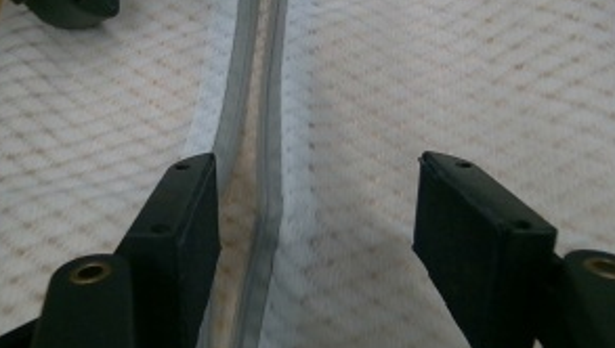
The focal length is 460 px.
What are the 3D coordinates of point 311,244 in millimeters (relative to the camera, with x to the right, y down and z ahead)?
(1, 18, 121)

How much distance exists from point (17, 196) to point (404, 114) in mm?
113

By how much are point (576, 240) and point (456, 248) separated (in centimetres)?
6.0

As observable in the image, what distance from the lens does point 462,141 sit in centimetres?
13.3

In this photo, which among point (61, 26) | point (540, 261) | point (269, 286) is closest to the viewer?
point (540, 261)

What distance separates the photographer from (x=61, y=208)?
0.124 m

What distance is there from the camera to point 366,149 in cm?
12.8

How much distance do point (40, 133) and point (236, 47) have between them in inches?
2.54

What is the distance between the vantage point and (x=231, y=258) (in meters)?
0.121

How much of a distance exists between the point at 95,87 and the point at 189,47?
1.25 inches

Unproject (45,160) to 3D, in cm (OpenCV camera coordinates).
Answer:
(-7.7, -0.4, 12.8)

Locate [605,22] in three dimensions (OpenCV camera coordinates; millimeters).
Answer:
(93, -48, 146)

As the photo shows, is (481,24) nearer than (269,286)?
No

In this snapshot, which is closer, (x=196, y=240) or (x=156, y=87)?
(x=196, y=240)

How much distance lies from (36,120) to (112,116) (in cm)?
2.3

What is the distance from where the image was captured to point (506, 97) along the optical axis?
0.452 ft

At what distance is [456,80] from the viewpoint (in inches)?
5.46

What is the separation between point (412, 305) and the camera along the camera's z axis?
0.117 metres

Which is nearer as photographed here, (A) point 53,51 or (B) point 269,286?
(B) point 269,286

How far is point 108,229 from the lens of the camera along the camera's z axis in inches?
4.80

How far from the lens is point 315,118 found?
13.0 cm

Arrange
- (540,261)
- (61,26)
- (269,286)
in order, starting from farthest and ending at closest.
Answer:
(61,26) → (269,286) → (540,261)

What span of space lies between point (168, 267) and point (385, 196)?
71mm
